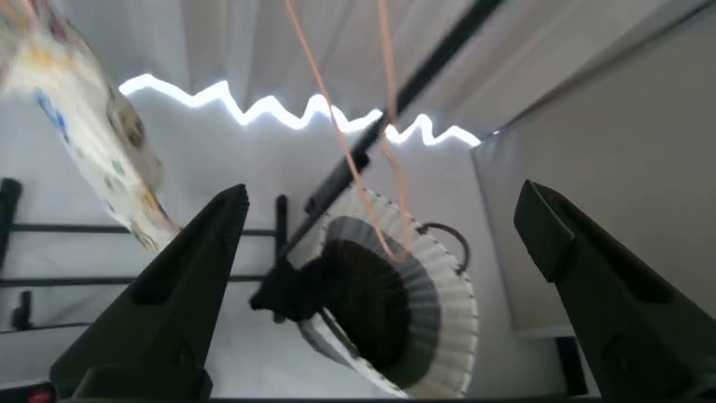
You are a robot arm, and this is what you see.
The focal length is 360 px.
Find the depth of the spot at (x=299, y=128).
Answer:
1268 mm
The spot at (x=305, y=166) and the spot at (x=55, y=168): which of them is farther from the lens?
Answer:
the spot at (x=305, y=166)
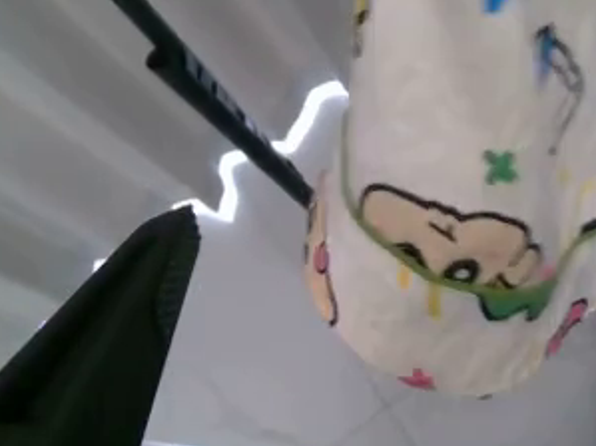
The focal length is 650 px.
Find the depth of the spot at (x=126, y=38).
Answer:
1106 mm
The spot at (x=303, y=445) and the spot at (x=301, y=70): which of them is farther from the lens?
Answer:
the spot at (x=301, y=70)
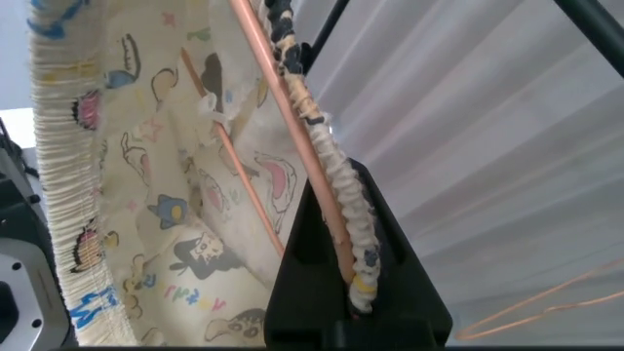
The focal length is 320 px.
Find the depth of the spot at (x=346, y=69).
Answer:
1285 mm
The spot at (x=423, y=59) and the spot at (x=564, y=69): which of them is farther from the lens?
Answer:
the spot at (x=423, y=59)
